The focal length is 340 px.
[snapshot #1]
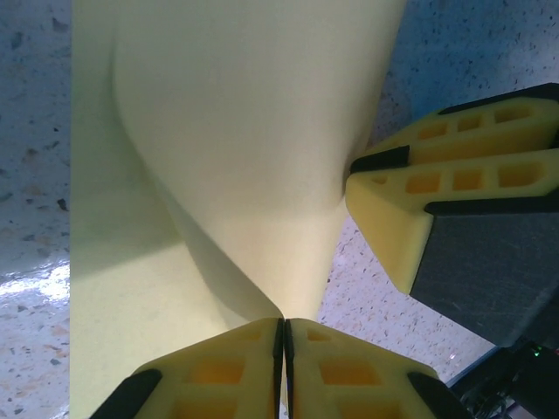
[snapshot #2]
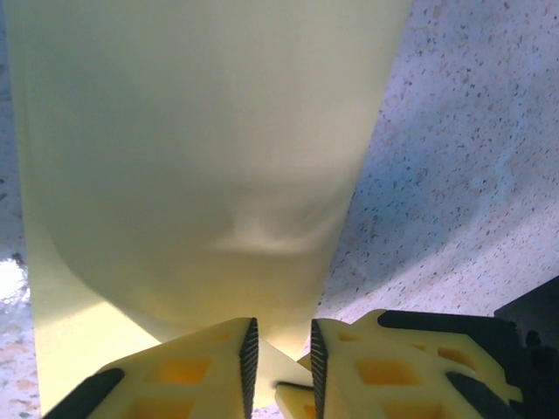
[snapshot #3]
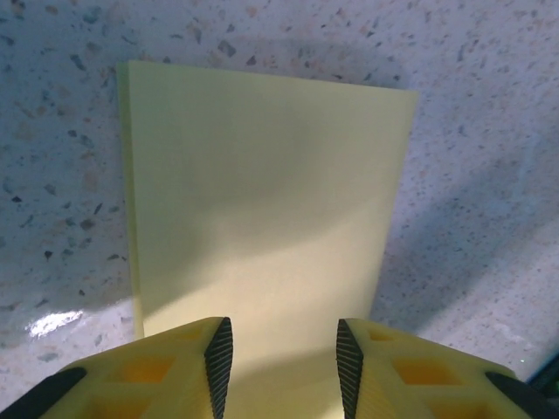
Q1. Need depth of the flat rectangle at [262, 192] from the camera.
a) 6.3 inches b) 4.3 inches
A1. b) 4.3 inches

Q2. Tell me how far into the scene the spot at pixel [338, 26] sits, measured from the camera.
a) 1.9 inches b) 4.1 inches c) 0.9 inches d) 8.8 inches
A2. b) 4.1 inches

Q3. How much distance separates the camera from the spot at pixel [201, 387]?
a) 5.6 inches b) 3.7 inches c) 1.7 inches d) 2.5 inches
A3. d) 2.5 inches

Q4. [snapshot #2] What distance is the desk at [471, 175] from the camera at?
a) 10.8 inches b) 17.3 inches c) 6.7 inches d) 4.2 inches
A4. c) 6.7 inches

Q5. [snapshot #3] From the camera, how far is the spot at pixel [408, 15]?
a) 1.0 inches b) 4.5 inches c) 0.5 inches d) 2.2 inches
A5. b) 4.5 inches

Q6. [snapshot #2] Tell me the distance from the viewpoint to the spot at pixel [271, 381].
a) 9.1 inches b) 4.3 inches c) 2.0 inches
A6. b) 4.3 inches

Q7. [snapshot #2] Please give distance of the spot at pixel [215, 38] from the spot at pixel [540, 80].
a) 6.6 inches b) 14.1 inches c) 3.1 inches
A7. a) 6.6 inches

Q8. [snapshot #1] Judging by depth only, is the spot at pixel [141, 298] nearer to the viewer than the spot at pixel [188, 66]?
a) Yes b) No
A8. b) No

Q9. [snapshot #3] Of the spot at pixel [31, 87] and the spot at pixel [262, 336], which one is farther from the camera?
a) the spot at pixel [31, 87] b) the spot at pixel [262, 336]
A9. b) the spot at pixel [262, 336]

